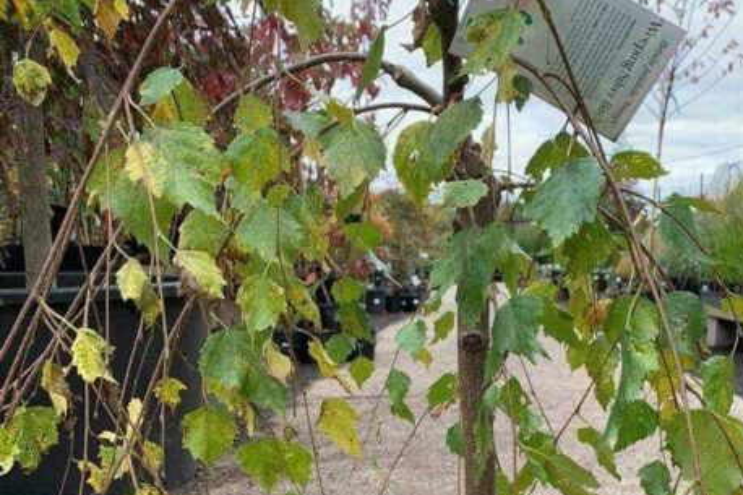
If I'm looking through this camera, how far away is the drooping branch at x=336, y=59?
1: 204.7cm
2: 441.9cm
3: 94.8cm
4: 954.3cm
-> 3
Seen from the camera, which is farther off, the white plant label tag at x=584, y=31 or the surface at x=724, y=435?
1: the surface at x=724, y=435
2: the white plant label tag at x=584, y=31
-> 2
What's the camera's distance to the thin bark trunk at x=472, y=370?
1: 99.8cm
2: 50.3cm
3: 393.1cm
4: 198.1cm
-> 1
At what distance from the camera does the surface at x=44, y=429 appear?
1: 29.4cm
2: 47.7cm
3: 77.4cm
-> 3
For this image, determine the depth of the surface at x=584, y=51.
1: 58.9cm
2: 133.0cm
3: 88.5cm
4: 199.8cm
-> 3
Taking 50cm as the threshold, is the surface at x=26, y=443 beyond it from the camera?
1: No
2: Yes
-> 2
